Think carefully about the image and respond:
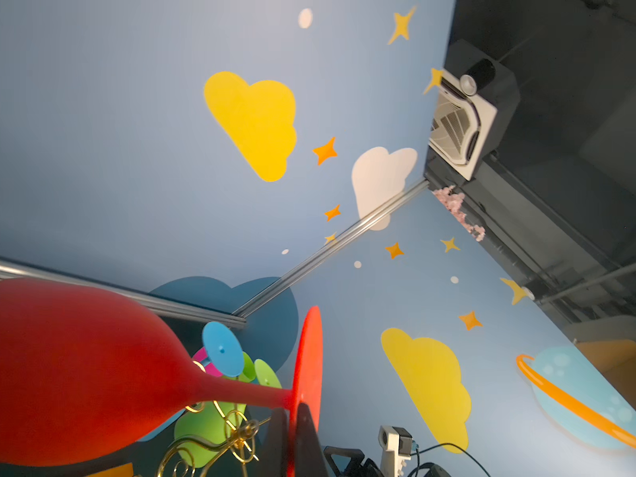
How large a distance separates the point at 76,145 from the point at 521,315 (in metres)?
1.089

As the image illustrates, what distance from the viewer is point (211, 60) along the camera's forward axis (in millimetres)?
384

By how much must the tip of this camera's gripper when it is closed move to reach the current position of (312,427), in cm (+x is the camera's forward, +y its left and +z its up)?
(-1.2, -1.0, 0.6)

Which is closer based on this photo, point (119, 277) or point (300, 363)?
point (300, 363)

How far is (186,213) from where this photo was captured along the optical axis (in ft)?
1.794

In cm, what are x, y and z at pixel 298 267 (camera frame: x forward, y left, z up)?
(102.0, 8.0, -10.9)

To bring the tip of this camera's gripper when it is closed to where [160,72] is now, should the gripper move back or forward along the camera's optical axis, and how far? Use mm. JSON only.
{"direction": "forward", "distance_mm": 270}

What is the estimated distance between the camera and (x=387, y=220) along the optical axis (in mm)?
1017

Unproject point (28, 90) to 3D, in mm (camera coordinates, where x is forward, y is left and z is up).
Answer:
(294, 339, 162)

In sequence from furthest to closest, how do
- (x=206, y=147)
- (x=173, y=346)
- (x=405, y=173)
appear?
(x=405, y=173) > (x=206, y=147) > (x=173, y=346)

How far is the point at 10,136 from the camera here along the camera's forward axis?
1.015 feet

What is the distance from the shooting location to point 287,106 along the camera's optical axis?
1.653ft

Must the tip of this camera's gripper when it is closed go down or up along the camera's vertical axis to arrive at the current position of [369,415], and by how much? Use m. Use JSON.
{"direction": "down", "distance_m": 0.464}

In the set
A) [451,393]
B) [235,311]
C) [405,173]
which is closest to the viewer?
[451,393]

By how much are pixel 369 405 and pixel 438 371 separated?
0.765 ft

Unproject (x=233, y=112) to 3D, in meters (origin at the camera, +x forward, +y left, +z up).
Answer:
(0.452, 0.145, 0.194)

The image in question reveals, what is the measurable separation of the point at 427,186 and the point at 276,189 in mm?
607

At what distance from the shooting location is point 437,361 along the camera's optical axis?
2.739ft

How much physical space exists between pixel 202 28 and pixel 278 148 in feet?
0.759

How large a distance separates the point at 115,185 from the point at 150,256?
20.3cm

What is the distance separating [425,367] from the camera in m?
0.836

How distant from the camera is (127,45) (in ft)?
1.052

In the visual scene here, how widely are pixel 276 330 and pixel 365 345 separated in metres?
0.331

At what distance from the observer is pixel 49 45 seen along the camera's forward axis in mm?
283

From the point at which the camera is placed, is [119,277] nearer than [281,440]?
No

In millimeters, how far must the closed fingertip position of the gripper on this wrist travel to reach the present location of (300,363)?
20

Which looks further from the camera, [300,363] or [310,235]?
[310,235]
